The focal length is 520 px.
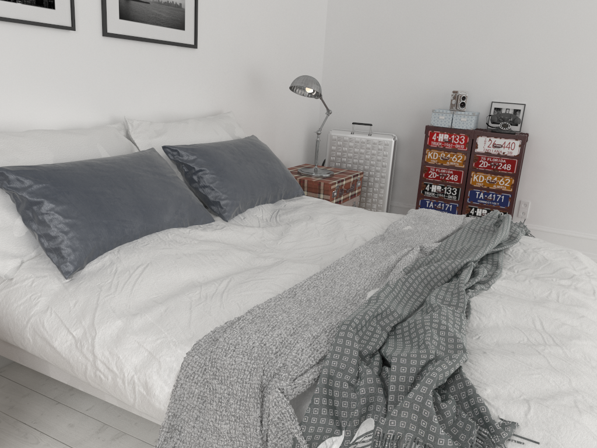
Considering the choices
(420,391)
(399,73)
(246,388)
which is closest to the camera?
(420,391)

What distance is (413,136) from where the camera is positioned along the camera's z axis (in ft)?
14.8

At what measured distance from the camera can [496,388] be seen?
1.27 meters

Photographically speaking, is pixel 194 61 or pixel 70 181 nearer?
pixel 70 181

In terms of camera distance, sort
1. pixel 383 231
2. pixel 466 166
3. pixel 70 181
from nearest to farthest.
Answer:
pixel 70 181
pixel 383 231
pixel 466 166

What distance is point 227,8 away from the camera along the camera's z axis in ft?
10.9

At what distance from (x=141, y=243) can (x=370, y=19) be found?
3.34 metres

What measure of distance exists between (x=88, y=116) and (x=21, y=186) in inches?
32.8

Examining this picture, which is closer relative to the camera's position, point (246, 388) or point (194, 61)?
point (246, 388)

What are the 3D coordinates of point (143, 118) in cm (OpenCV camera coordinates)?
(-85, -58, 282)

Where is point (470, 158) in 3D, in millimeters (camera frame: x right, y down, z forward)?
(1350, -514, 4051)

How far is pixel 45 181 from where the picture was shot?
179cm

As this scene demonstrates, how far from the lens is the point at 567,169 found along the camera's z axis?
402 centimetres

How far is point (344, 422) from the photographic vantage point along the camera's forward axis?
1196mm

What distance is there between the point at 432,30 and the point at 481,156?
113cm

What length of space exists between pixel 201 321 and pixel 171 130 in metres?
1.45

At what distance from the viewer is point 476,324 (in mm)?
1648

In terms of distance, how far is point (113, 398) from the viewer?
1599 millimetres

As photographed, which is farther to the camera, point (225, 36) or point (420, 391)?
point (225, 36)

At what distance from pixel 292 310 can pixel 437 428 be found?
21.8 inches

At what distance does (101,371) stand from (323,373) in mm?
670

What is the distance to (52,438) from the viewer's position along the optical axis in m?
1.75

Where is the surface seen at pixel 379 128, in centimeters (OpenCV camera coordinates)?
(73, -85, 462)
